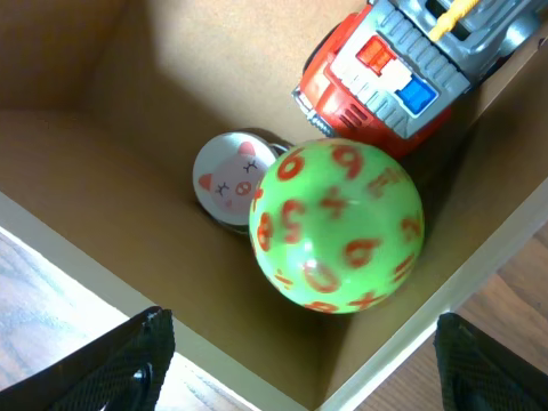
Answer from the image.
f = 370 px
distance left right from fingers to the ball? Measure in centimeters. The horizontal offset in the image from the tool tip to the ball is 1.1 centimetres to the right.
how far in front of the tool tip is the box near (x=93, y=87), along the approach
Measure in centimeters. The approach depth from the fingertips to the box is about 13.8 centimetres.
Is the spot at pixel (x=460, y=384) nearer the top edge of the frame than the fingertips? No.
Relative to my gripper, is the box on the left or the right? With the gripper as reference, the box sits to the left.
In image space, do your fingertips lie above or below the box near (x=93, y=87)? The fingertips appear below the box near (x=93, y=87) in the picture.
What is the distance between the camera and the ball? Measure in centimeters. Relative to the camera, the ball sits at a depth of 11.7 centimetres.
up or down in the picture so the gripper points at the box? From the wrist cam's viewpoint, getting the tool on the box means going up.
